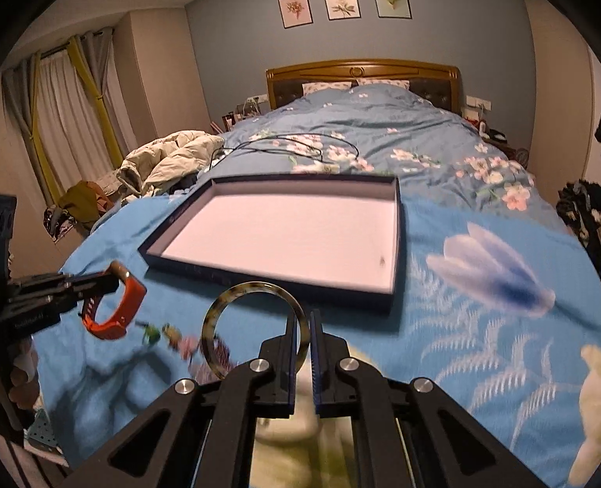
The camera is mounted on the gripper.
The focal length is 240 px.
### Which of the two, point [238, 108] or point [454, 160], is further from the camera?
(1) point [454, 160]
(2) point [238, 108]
2

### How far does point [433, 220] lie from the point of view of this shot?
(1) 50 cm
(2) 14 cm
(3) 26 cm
3

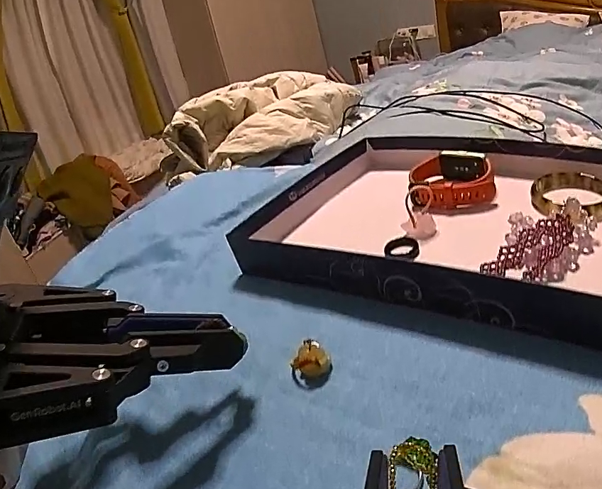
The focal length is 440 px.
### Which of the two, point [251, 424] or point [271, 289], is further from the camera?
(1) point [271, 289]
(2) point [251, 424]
1

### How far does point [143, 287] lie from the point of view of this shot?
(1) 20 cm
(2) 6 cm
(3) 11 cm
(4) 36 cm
4

